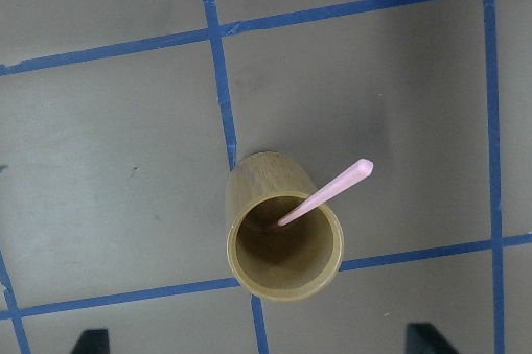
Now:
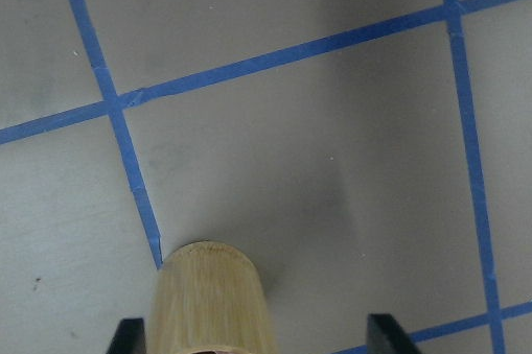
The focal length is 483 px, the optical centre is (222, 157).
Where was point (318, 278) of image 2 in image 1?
[357, 192]
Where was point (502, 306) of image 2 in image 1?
[504, 235]
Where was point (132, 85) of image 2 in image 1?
[231, 18]
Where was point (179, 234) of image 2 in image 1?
[251, 143]
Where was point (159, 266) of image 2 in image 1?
[232, 168]
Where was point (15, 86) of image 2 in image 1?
[142, 9]
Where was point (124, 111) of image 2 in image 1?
[223, 38]
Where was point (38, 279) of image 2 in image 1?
[135, 168]
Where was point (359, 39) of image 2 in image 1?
[412, 0]
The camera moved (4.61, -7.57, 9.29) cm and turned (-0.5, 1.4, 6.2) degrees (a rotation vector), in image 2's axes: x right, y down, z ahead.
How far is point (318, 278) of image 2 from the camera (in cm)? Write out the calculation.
Same point in image 1: (357, 192)
Lens distortion: small
Without the rotation = (357, 192) rotated by (0.5, -1.4, -6.2) degrees = (347, 174)
Shift in y = 174 - 278 = -104 px
Pixels from centre = 174 - 157 = 17 px
Depth = (focal length · move down - pixels from centre · move ahead) / shift = (483 · (-7.57) - 17 · 9.29) / (-104) = (-3656.31 - 157.93) / (-104) = -3814.24 / (-104) = 36.7 cm
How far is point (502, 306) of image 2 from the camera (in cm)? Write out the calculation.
Same point in image 1: (504, 235)
Lens distortion: small
Without the rotation = (504, 235) rotated by (0.5, -1.4, -6.2) degrees = (495, 200)
Shift in y = 200 - 306 = -106 px
Pixels from centre = 200 - 157 = 43 px
Depth = (focal length · move down - pixels from centre · move ahead) / shift = (483 · (-7.57) - 43 · 9.29) / (-106) = (-3656.31 - 399.47) / (-106) = -4055.78 / (-106) = 38.3 cm
